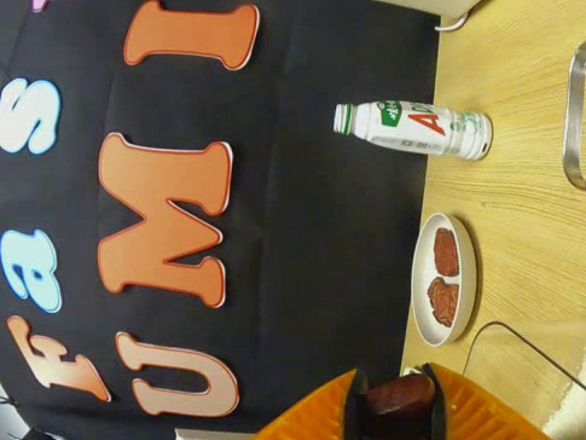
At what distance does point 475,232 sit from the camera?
0.45m

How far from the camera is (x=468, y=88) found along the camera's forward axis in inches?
18.55

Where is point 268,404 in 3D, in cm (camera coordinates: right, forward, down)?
(-9.2, 91.1, 53.7)

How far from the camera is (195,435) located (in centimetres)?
46.5

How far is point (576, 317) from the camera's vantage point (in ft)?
0.76

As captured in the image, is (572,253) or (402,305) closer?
(572,253)

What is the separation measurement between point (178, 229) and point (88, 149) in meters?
0.30

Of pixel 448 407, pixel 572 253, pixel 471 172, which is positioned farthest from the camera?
pixel 471 172

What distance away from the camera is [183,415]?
3.082 feet

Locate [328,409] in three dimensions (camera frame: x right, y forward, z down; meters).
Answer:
(0.008, 0.120, 0.074)

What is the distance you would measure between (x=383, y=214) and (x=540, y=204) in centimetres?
49.8

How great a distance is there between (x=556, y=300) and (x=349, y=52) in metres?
0.67

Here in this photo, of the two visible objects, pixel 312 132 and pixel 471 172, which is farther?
pixel 312 132

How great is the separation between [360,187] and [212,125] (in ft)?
1.12

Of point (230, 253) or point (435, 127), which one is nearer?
point (435, 127)

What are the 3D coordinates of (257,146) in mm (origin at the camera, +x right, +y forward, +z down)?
(-75, 776, -165)

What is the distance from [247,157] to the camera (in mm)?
782

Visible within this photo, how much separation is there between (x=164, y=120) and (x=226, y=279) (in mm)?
404

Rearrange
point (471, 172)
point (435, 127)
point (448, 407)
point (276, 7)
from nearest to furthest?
point (448, 407)
point (435, 127)
point (471, 172)
point (276, 7)

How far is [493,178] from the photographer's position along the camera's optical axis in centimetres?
39.8

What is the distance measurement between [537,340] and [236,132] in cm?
67.5

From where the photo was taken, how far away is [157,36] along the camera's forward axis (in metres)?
0.74

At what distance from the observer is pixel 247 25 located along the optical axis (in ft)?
2.38
